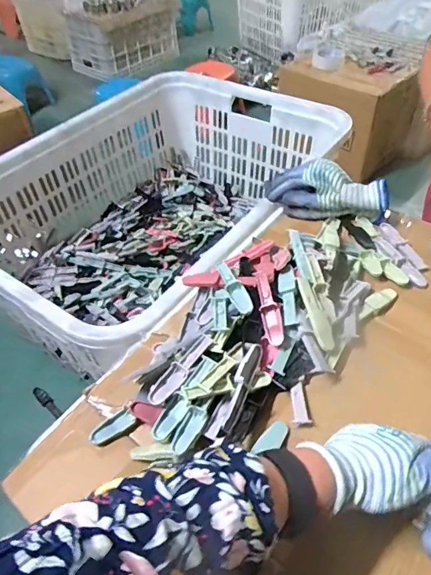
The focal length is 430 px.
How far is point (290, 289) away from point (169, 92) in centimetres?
87.7

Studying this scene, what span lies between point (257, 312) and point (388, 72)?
1247 millimetres

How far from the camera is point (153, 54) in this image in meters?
2.353

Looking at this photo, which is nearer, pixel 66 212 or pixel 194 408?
pixel 194 408

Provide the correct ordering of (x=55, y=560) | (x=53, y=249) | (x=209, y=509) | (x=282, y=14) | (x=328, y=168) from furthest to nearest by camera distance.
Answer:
1. (x=282, y=14)
2. (x=53, y=249)
3. (x=328, y=168)
4. (x=209, y=509)
5. (x=55, y=560)

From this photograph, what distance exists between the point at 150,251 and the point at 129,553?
0.963 meters

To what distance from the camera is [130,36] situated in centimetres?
213.4

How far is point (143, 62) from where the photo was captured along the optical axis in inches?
91.59

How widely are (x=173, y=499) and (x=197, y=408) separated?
197 mm

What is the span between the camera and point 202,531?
26.7 centimetres

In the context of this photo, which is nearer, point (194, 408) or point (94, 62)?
point (194, 408)

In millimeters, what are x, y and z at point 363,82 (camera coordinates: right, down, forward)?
(469, -648, 1357)

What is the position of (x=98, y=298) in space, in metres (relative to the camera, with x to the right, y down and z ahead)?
(-0.277, 0.026, 1.010)

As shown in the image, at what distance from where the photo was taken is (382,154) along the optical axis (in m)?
1.615

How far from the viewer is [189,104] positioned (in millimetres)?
1243

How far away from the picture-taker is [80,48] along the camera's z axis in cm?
225.7

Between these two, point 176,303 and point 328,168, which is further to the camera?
point 328,168

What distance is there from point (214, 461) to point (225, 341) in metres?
0.219

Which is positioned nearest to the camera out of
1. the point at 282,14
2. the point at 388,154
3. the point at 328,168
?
the point at 328,168

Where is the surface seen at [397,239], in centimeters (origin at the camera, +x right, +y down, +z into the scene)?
(28.5, -7.6, 67.0)

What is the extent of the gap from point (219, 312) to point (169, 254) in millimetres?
670

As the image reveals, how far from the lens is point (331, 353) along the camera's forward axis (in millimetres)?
524

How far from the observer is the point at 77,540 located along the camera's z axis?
0.229 metres
